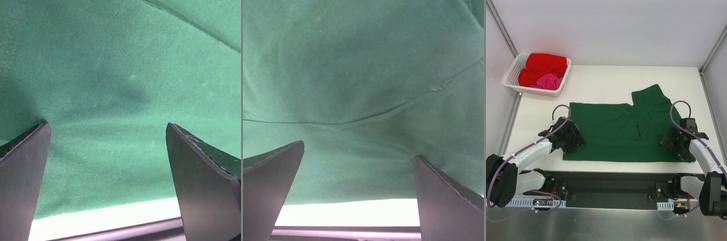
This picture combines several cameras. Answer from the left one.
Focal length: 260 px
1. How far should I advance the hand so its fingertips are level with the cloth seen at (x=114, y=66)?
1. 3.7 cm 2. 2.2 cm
2
